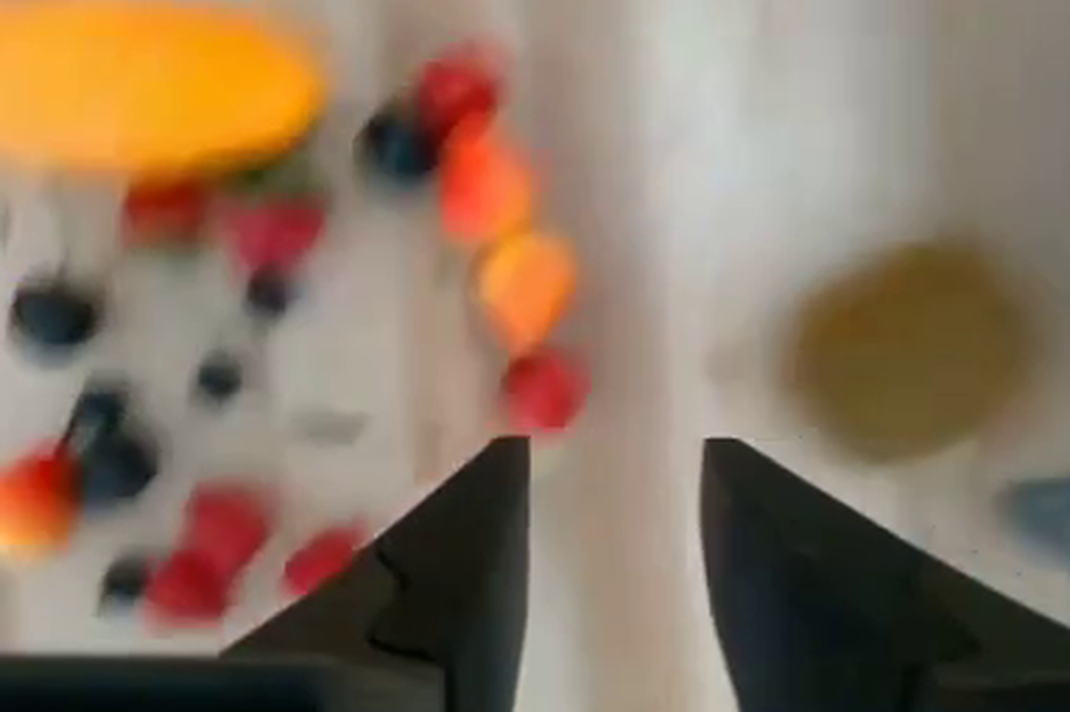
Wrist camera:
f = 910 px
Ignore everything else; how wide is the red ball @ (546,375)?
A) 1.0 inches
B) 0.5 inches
A)
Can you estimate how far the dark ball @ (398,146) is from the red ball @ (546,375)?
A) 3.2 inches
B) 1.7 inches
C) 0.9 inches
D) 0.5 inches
A)
